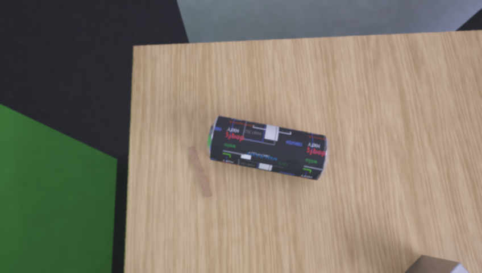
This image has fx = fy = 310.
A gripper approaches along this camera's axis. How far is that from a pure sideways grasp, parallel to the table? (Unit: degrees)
75

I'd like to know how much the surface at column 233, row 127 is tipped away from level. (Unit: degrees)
21

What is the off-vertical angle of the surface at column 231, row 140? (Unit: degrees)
79

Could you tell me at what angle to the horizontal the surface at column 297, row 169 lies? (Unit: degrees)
56

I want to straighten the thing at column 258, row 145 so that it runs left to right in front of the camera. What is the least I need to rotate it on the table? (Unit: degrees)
11

